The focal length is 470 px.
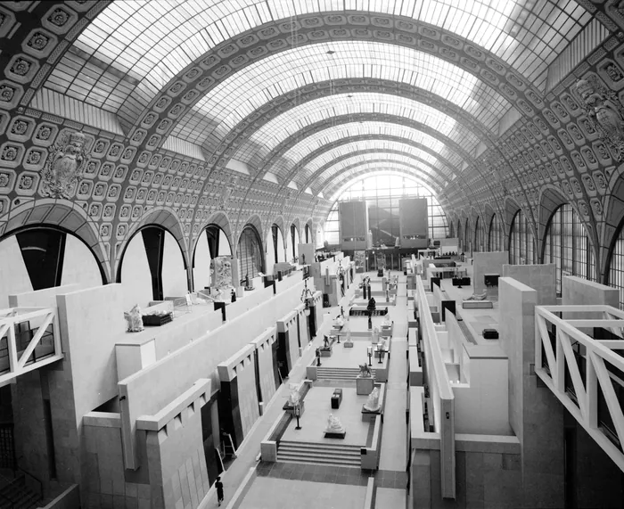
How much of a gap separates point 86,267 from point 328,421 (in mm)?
15291

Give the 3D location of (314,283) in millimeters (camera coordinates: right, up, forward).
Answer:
(228, -2915, 47719)

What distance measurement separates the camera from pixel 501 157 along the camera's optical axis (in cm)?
3031

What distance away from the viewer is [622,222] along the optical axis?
19.2m

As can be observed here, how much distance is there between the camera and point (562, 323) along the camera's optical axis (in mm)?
9906

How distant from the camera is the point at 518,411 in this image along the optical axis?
1220 centimetres

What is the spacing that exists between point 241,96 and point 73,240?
14.0 meters

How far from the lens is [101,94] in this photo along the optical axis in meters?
21.7

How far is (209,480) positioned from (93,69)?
17238mm

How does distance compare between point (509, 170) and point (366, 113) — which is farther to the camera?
point (366, 113)

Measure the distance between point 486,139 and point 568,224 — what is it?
7895 mm

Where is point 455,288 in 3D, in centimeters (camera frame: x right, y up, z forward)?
(1002, -237, 3272)

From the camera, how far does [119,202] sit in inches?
1041

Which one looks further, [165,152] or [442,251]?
[442,251]

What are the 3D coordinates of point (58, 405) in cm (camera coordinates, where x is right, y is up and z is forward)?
(-772, -459, 1422)

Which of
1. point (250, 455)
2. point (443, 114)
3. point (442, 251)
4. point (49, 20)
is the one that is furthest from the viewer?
point (442, 251)

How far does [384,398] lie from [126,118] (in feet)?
62.1

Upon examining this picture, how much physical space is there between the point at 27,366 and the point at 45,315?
1.63m

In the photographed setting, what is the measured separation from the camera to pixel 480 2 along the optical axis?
19.3 m

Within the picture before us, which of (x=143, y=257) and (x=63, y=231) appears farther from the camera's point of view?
(x=143, y=257)

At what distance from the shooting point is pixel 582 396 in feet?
29.2

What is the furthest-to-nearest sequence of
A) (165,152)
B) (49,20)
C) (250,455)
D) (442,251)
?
(442,251) → (165,152) → (250,455) → (49,20)

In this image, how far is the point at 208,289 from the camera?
116 feet
